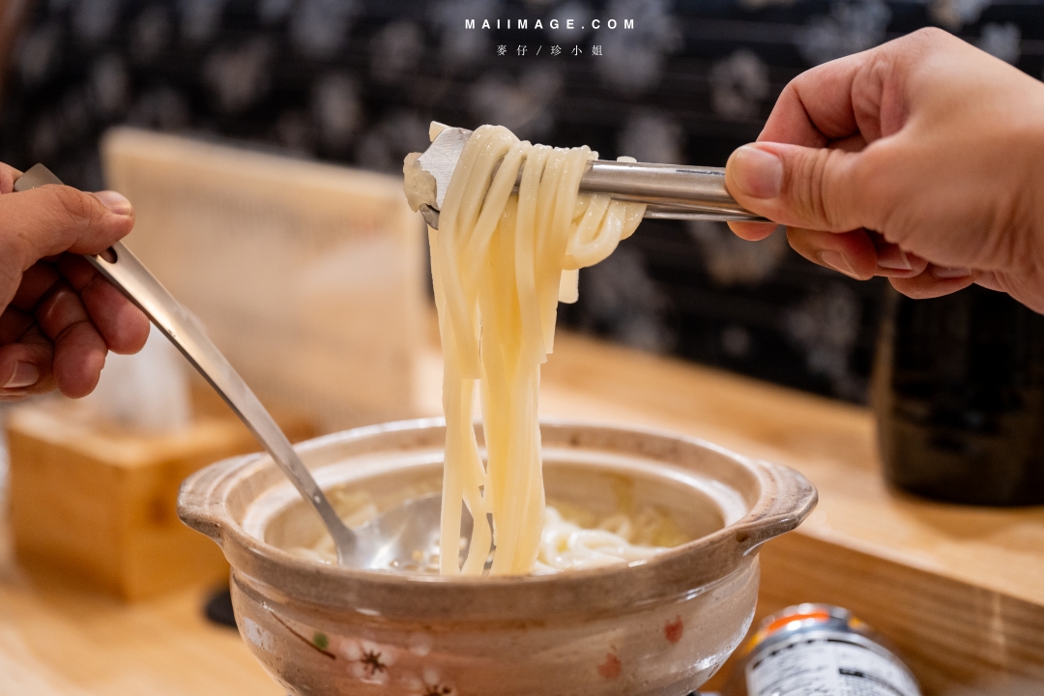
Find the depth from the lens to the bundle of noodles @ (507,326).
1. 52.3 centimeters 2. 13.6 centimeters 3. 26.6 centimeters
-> 1
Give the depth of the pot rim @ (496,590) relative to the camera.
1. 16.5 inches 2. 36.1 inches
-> 1
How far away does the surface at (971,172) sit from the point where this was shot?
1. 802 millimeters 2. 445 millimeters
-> 2
